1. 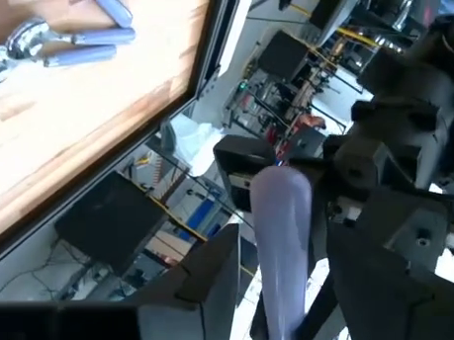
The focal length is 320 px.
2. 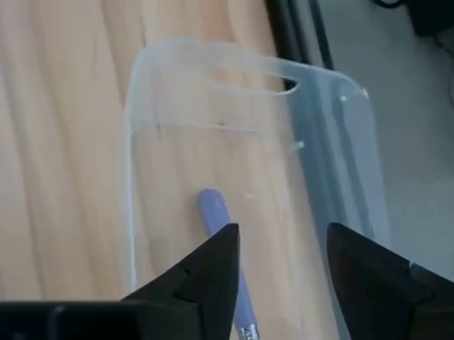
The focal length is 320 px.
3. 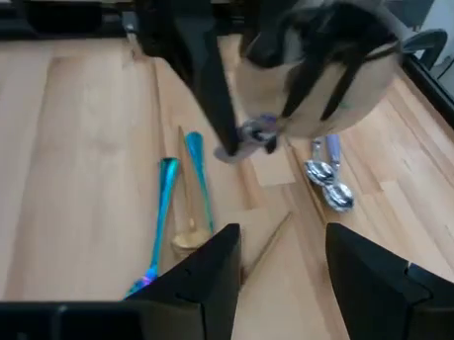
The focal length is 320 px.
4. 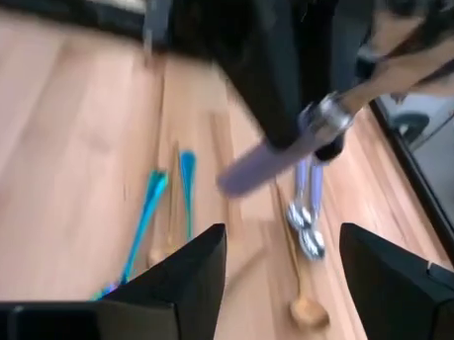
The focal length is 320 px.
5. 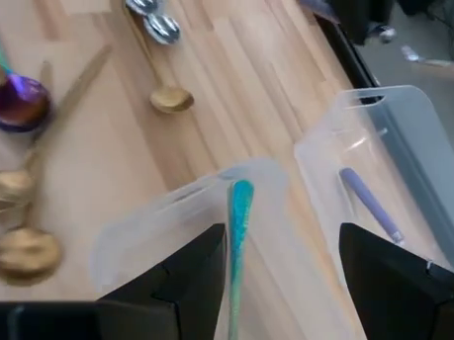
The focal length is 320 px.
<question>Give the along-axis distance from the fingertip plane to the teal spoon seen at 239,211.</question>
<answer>Something like 12.6cm.</answer>
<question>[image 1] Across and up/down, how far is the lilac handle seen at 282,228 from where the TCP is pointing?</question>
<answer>That's 0.3cm to the left and 0.9cm up.</answer>
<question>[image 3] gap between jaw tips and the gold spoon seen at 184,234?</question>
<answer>Roughly 20.1cm.</answer>
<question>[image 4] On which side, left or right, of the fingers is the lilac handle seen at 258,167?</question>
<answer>For the lilac handle seen at 258,167, it's left.</answer>
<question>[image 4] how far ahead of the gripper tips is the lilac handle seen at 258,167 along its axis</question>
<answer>About 3.0cm along the axis.</answer>
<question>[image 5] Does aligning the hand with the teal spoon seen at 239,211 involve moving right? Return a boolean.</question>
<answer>false</answer>
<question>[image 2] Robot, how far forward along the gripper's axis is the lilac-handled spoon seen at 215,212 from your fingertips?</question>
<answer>About 10.0cm, forward only.</answer>
